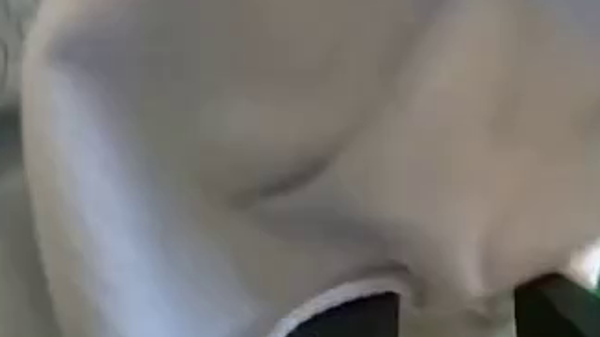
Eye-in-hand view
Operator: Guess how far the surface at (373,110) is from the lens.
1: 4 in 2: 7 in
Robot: 1: 4 in
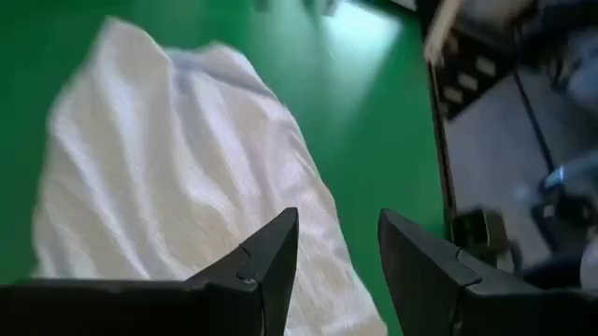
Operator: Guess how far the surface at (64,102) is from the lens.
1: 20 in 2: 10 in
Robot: 2: 10 in
